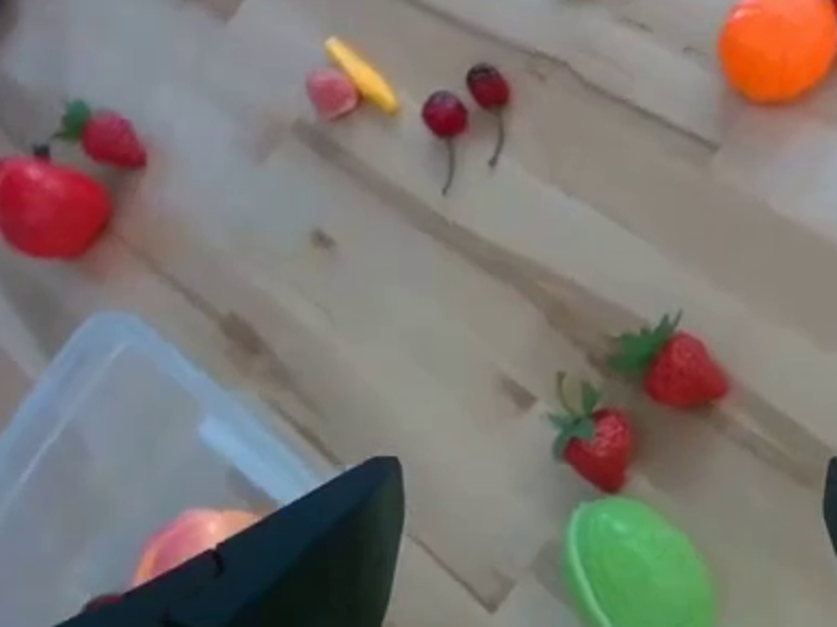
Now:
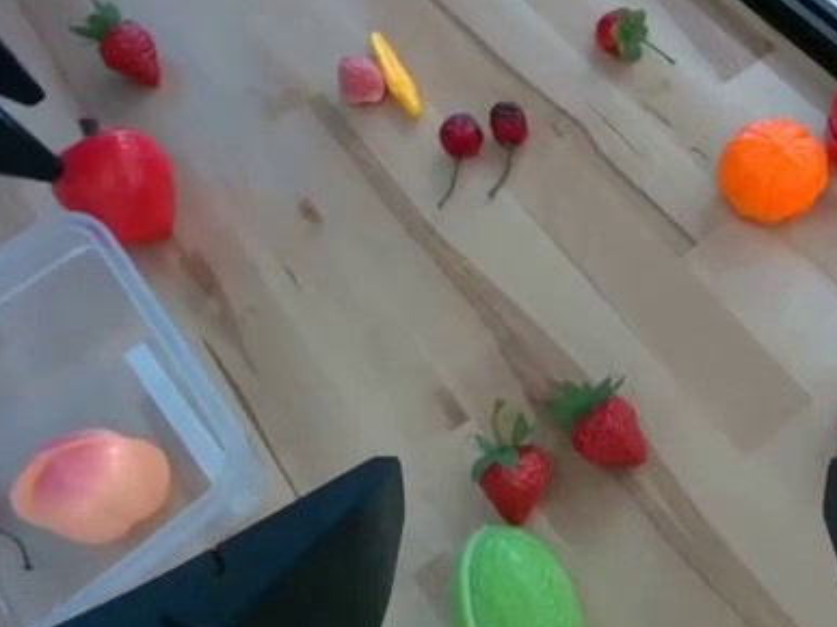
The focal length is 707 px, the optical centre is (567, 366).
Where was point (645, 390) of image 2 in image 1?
[708, 318]
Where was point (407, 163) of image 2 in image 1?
[400, 160]
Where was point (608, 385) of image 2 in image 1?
[667, 324]
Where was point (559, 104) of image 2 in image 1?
[532, 48]
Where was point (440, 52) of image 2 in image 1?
[399, 37]
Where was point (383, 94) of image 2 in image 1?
[357, 98]
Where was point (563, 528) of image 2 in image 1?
[663, 482]
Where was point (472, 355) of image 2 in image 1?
[521, 334]
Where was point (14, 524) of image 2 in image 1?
hidden
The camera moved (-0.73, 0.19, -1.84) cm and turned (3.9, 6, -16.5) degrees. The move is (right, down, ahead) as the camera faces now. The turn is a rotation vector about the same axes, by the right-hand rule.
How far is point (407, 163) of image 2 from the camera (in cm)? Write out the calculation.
Same point in image 1: (400, 160)
Lens distortion: small
With the camera's turn undone = (400, 160) rotated by (-3.9, -6, 16.5) degrees = (385, 157)
Disparity in x = 385 - 407 = -22 px
Pixels from centre = 385 - 567 = -182 px
Depth = (focal length * move right - pixels from centre * move ahead) / disparity = (707 * (-0.73) - (-182) * (-1.84)) / (-22) = (-516.11 - 334.88) / (-22) = -850.99 / (-22) = 38.7 cm
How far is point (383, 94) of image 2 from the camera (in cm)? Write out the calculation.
Same point in image 1: (357, 98)
Lens distortion: small
With the camera's turn undone = (357, 98) rotated by (-3.9, -6, 16.5) degrees = (361, 85)
Disparity in x = 361 - 383 = -22 px
Pixels from centre = 361 - 567 = -206 px
Depth = (focal length * move right - pixels from centre * move ahead) / disparity = (707 * (-0.73) - (-206) * (-1.84)) / (-22) = (-516.11 - 379.04) / (-22) = -895.15 / (-22) = 40.7 cm
